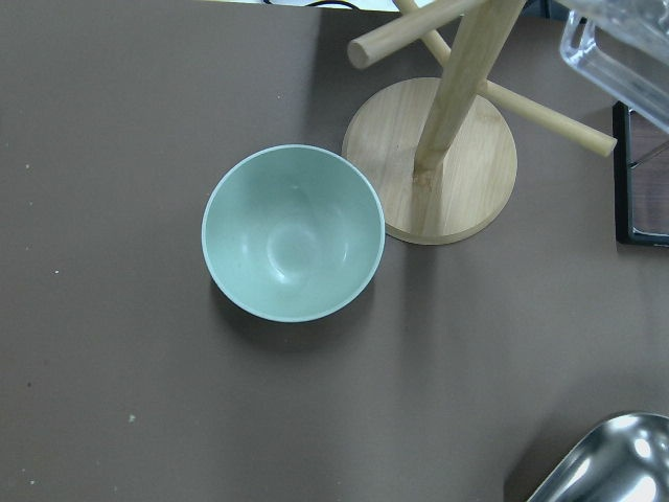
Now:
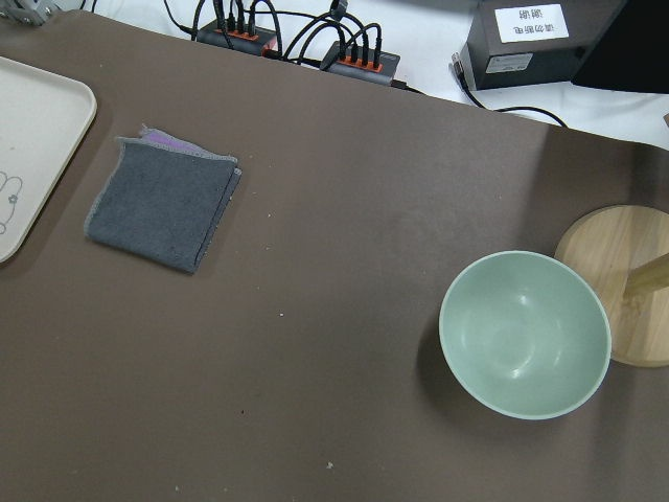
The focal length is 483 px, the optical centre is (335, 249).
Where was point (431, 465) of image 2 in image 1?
[238, 393]
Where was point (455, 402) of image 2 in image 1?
[256, 322]
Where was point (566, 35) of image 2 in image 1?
out of view
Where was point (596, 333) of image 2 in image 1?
[372, 216]
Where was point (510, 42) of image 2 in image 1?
out of view
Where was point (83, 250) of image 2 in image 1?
out of view
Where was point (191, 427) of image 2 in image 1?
out of view
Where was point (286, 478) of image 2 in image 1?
[88, 442]
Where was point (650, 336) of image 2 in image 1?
[444, 210]
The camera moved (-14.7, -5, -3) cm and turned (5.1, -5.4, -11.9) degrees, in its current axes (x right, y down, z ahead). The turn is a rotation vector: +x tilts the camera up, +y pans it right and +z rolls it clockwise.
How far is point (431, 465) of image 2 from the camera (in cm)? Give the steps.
Match in image 1: (238, 393)
Lens distortion: small
Corrected for the turn = (238, 393) rotated by (-5.1, 5.4, 11.9) degrees = (250, 419)
Shift in x = 250 - 431 = -181 px
Pixels from centre = 250 - 335 = -85 px
Depth = (focal length * move right - pixels from centre * move ahead) / shift = (483 * (-14.7) - (-85) * (-3)) / (-181) = (-7100.1 - 255) / (-181) = -7355.1 / (-181) = 40.6 cm
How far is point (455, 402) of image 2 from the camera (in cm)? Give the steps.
Match in image 1: (256, 322)
Lens distortion: small
Corrected for the turn = (256, 322) rotated by (-5.1, 5.4, 11.9) degrees = (283, 352)
Shift in x = 283 - 455 = -172 px
Pixels from centre = 283 - 335 = -52 px
Depth = (focal length * move right - pixels from centre * move ahead) / shift = (483 * (-14.7) - (-52) * (-3)) / (-172) = (-7100.1 - 156) / (-172) = -7256.1 / (-172) = 42.2 cm
